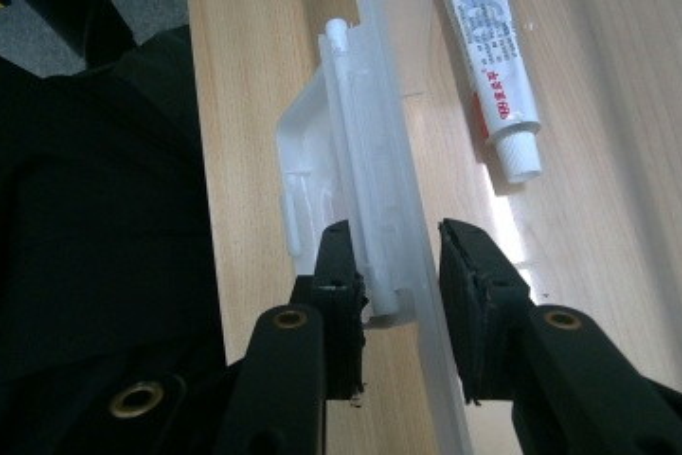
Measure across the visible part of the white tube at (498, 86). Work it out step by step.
True size: about 2.0 cm
Edges: (476, 93), (527, 78)
Size in the image = sqrt((527 - 476)^2 + (93 - 78)^2) = 53 px
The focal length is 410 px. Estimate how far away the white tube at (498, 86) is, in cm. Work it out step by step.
Depth = focal length * true size / size in the image = 410 * 2.0 / 53 = 15.5 cm
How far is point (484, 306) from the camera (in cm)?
7.3
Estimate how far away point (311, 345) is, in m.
0.062
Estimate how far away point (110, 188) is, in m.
0.209
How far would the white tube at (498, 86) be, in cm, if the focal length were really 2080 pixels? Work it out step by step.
Depth = focal length * true size / size in the image = 2080 * 2.0 / 53 = 78.5 cm
